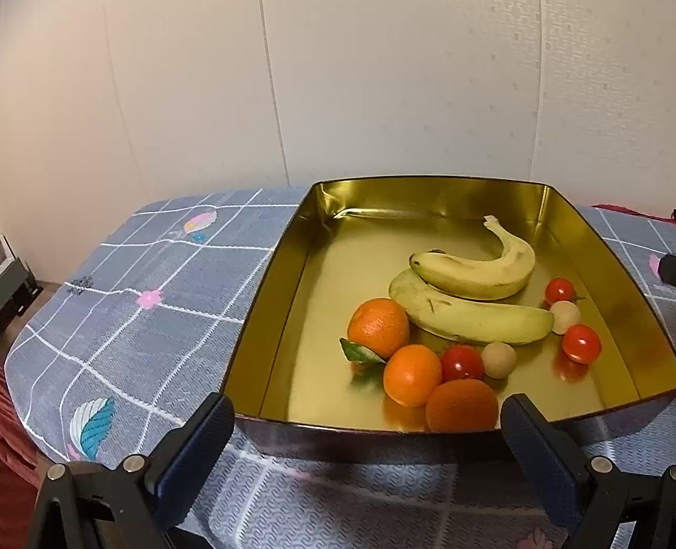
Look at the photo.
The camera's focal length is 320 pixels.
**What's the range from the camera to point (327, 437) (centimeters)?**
About 13 centimeters.

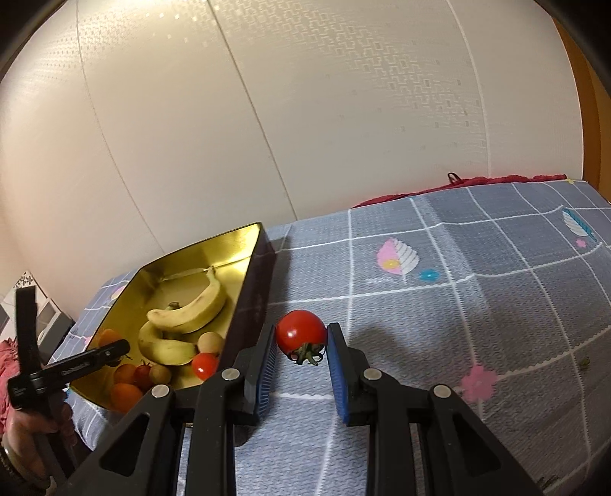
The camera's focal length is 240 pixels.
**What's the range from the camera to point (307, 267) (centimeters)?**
About 30 centimeters.

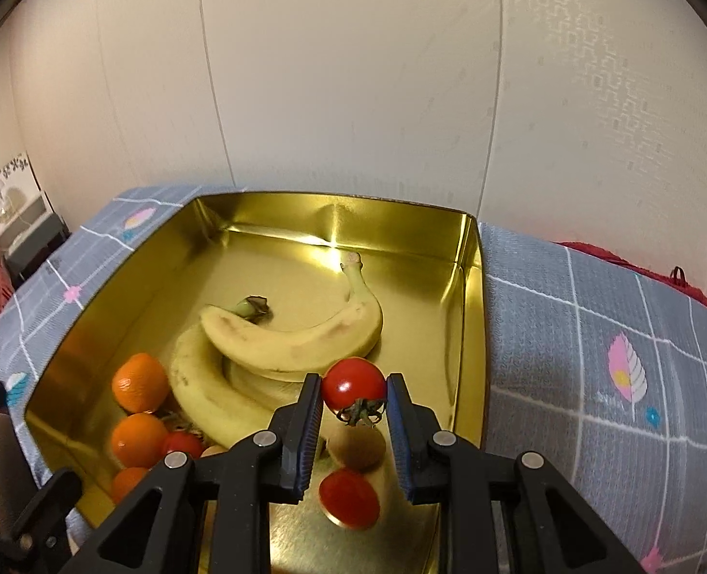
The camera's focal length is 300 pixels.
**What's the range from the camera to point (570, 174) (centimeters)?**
About 25 centimeters.

